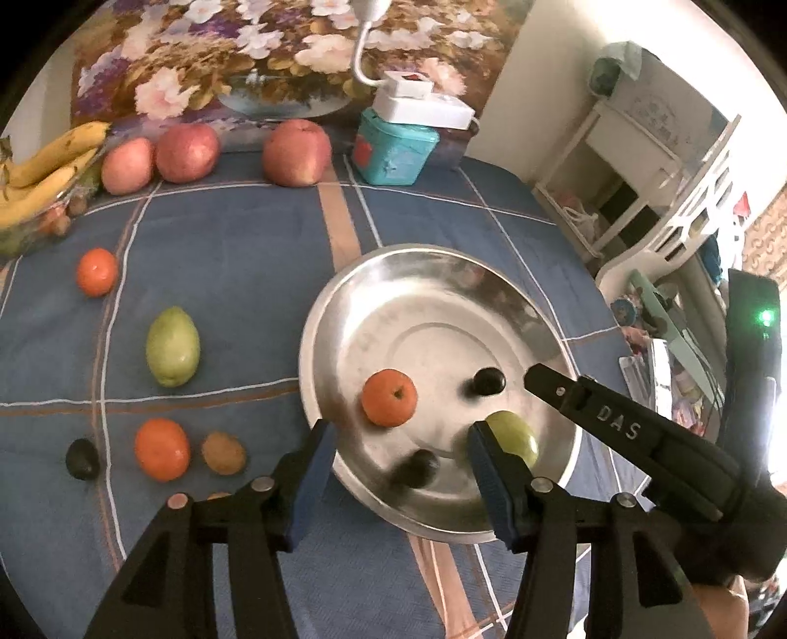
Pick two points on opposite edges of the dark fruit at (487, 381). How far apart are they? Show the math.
True size: about 2.6 cm
Edges: (472, 381), (505, 381)
Apparent size = 505 - 472 = 33 px
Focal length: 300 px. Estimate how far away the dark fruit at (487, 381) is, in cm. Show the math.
Distance = focal length * true size / apparent size = 300 * 2.6 / 33 = 23.6 cm
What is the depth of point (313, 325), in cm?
17.6
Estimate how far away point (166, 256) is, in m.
0.186
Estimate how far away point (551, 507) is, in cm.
6.2
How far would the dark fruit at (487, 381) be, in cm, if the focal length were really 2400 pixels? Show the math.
Distance = focal length * true size / apparent size = 2400 * 2.6 / 33 = 189.1 cm
